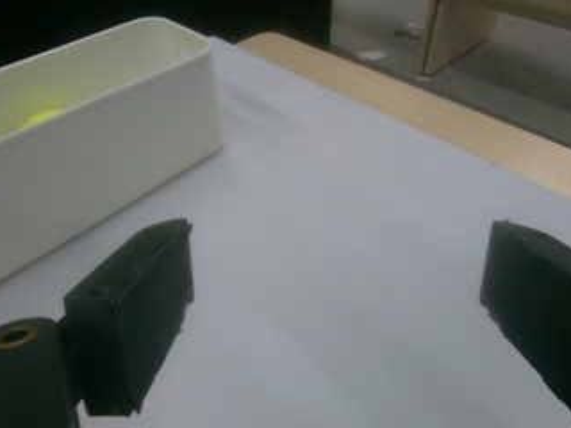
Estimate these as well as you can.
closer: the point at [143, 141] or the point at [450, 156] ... The point at [143, 141]
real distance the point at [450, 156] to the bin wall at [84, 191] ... 29.9 centimeters
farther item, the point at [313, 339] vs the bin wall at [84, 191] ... The bin wall at [84, 191]
